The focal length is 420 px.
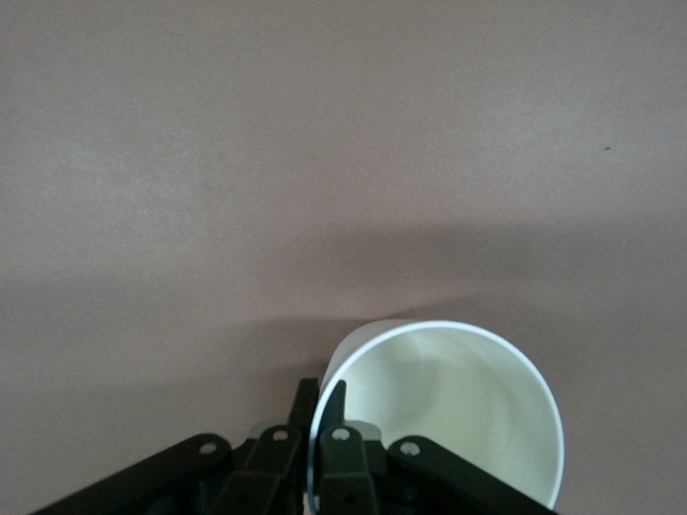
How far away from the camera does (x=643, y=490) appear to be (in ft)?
0.751

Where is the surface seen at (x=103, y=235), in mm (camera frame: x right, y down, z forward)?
(-115, -13, 195)

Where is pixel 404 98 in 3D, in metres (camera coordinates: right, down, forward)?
(0.027, -0.078, 0.198)

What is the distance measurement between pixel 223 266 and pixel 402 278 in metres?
0.087

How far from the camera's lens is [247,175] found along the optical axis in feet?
0.646

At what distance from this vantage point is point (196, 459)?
0.347 ft

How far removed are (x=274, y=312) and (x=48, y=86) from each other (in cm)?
14.5

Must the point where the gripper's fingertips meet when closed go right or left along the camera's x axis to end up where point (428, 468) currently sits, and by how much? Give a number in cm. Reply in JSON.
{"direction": "right", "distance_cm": 3.1}

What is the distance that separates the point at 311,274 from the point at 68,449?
0.489ft

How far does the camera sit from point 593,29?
0.201m

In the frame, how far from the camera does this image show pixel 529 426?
14.7 cm

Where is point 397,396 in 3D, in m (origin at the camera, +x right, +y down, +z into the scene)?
(0.024, 0.065, 0.200)

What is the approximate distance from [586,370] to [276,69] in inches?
8.64

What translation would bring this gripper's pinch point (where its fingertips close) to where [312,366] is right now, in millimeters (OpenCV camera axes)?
(-7, -10, 44)

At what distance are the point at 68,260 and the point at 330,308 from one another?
0.415ft

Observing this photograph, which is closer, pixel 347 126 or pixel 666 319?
pixel 347 126

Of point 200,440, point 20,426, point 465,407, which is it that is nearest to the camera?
point 200,440

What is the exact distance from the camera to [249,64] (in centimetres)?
19.2

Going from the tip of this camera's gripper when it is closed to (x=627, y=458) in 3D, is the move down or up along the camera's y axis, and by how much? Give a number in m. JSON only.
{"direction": "down", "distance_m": 0.046}

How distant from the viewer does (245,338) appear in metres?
0.205

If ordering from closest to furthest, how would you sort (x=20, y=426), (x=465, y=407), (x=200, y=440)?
(x=200, y=440), (x=465, y=407), (x=20, y=426)

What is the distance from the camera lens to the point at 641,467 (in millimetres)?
227

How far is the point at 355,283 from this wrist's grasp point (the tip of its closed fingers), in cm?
6.8

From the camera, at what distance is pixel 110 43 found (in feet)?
0.613

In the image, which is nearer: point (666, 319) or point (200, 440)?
point (200, 440)

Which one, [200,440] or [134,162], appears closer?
[200,440]

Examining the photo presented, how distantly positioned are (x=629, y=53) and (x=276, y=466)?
0.794 ft
